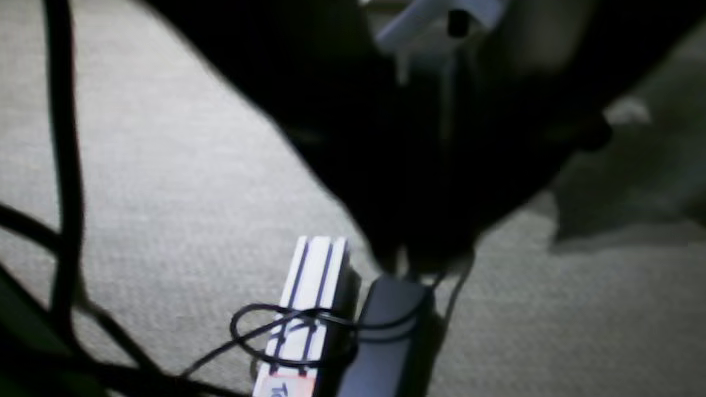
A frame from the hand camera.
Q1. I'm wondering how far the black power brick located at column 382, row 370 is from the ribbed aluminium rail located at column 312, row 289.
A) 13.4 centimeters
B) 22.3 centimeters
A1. A) 13.4 centimeters

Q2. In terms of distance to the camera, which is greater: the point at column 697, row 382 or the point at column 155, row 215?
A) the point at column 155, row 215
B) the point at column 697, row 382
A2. A) the point at column 155, row 215

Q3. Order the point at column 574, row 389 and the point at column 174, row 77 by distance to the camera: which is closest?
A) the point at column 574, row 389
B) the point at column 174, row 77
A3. A) the point at column 574, row 389

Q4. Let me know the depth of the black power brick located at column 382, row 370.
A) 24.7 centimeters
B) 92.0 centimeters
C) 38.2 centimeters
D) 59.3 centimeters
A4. D) 59.3 centimeters

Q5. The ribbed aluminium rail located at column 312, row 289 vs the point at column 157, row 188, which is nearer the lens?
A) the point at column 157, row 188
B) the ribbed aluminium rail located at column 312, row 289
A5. B) the ribbed aluminium rail located at column 312, row 289

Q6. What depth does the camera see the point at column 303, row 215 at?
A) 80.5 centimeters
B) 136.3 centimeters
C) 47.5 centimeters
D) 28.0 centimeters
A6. A) 80.5 centimeters

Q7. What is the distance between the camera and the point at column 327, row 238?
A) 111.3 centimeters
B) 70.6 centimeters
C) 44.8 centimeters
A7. B) 70.6 centimeters

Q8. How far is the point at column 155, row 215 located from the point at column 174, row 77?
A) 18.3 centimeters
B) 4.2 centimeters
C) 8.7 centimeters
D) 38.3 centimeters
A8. D) 38.3 centimeters

